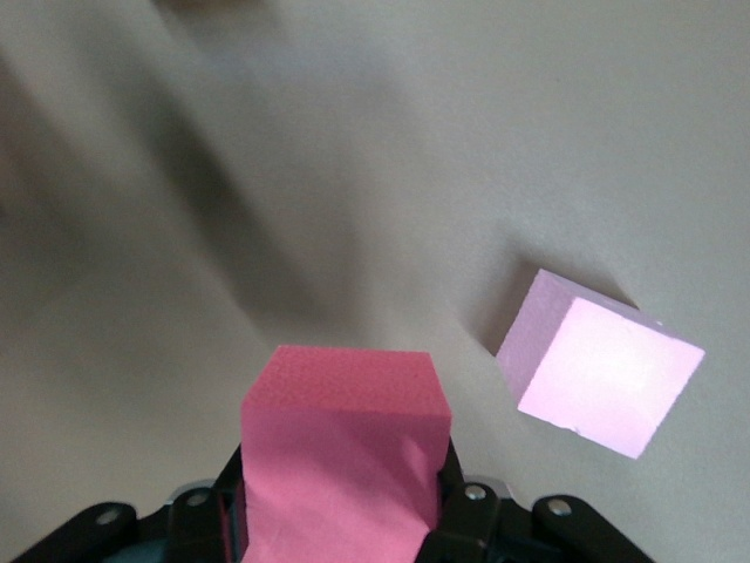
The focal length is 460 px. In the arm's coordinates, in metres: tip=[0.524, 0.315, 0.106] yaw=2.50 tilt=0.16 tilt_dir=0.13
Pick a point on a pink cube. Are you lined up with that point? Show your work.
Pink cube: pixel (346, 446)
Where the gripper would land: (347, 448)
Gap right in the picture ≈ 0.006 m
Gap up in the picture ≈ 0.024 m
Picture right, in the arm's axes = (cos(yaw), sin(yaw)) = (cos(2.50), sin(2.50)) = (-0.801, 0.598)
Picture up, in the arm's axes = (-sin(yaw), cos(yaw)) = (-0.598, -0.801)
Move = gap right · picture right + gap up · picture up = 0.006 · (-0.801, 0.598) + 0.024 · (-0.598, -0.801) = (-0.019, -0.016) m
New position = tip + move = (0.524, 0.315) + (-0.019, -0.016) = (0.505, 0.299) m
Distance to move = √((-0.019)² + (-0.016)²) = 0.025 m
Lined up (within 0.02 m)? 0.025 ≥ 0.02, so no
